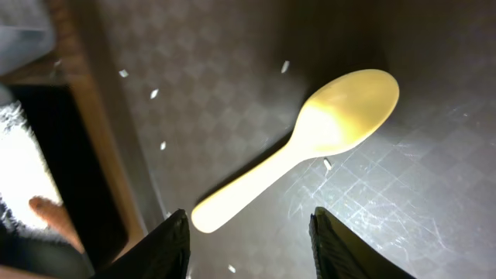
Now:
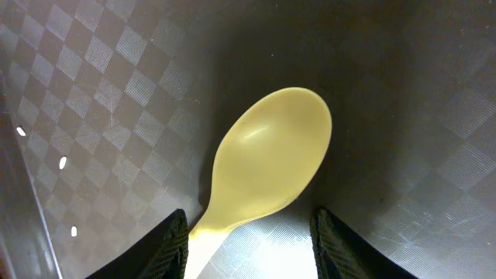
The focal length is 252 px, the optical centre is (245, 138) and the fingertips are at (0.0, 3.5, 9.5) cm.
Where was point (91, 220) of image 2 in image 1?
[176, 135]
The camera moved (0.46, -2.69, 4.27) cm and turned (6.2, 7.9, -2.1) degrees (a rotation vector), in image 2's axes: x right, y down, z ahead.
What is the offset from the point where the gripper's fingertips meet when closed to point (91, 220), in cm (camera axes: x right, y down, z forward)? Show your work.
Match in image 1: (176, 135)
Lens distortion: small
With the camera's turn undone = (176, 135) rotated by (-6.2, -7.9, 2.1) degrees = (136, 160)
Shift in y = 160 - 220 = -60 px
Pixels from centre = 160 - 138 = 22 px
Depth = (focal length * move down - pixels from centre * move ahead) / shift = (252 * (-2.69) - 22 * 4.27) / (-60) = (-677.88 - 93.94) / (-60) = -771.82 / (-60) = 12.9 cm
Right of the camera: about -8.0 cm
Down from the camera: about 4.3 cm
From the fingertips = (right, down, depth) - fingertips = (-8.0, 4.3, 12.9) - (0.0, 3.5, 9.5) = (-8.0, 0.8, 3.4) cm
Between the fingers? no
